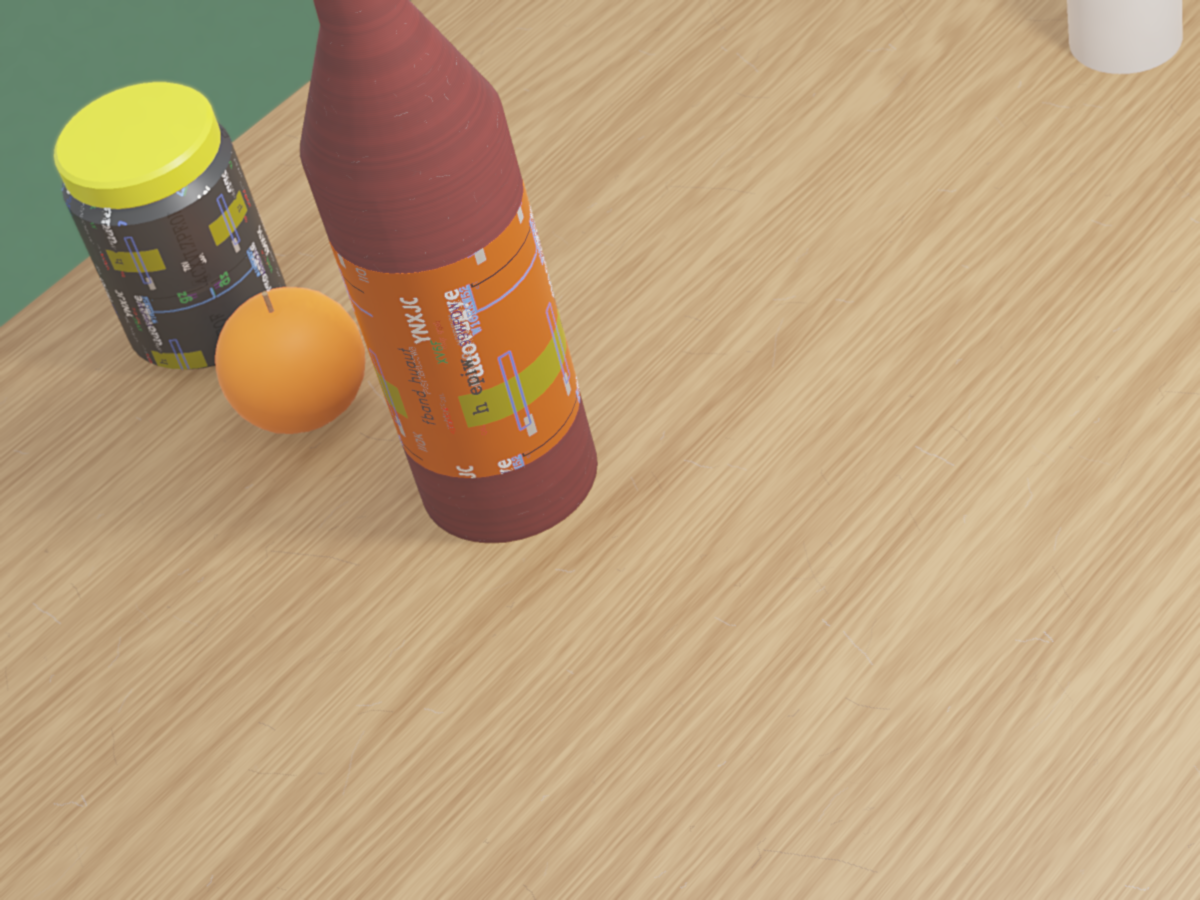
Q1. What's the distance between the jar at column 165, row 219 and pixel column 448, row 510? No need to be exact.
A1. Just about 18 centimetres.

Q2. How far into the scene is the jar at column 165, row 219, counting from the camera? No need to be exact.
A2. It's 99 centimetres away.

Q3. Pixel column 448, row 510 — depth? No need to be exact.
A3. Approximately 94 centimetres.

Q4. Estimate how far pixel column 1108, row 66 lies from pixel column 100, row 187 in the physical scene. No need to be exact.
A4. Looks like 46 centimetres.

